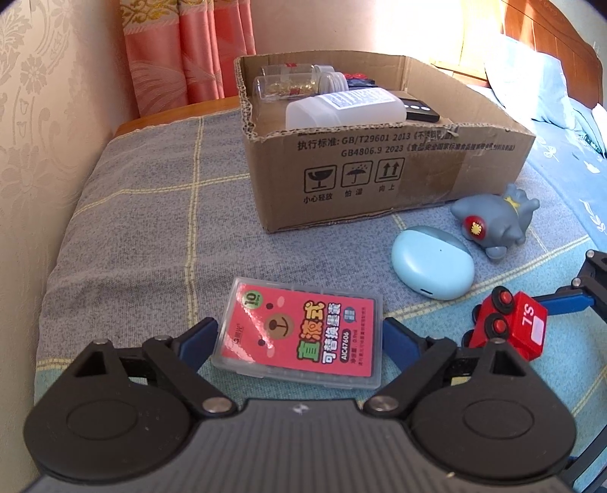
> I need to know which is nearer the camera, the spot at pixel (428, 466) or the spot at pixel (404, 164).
That would be the spot at pixel (428, 466).
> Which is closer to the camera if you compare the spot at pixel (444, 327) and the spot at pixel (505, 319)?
The spot at pixel (505, 319) is in front.
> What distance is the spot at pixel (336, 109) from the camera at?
Its depth is about 16.3cm.
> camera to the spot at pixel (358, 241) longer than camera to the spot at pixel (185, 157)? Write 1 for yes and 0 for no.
0
